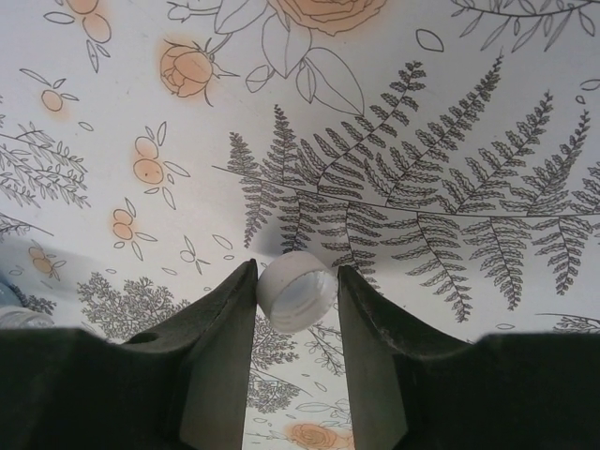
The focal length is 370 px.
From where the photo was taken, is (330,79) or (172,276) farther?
(172,276)

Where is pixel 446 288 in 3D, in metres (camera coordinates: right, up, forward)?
(0.058, -0.026, 0.147)

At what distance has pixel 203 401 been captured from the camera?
0.067m

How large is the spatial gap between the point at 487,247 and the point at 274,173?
0.273 feet

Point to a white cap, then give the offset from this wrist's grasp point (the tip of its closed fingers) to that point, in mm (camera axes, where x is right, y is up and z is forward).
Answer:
(296, 294), offset (0, -7, -15)

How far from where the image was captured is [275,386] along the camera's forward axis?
20.4 cm

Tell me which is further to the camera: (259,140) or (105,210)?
(105,210)

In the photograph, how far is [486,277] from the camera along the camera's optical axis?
0.464 feet

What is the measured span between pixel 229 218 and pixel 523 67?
11.2 cm

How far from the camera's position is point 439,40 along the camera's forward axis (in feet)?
0.341

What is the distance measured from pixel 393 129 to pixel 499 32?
0.125 feet

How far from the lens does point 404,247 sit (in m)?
0.141

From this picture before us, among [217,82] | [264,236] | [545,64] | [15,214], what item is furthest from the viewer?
[15,214]

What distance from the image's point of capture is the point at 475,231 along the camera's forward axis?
0.132 meters

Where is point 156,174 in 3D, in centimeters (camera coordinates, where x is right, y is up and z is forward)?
(-5.8, 1.9, 14.7)

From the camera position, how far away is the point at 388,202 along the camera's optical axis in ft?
0.438

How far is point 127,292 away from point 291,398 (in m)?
0.107

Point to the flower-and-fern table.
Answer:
(469, 112)

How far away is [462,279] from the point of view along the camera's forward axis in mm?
144
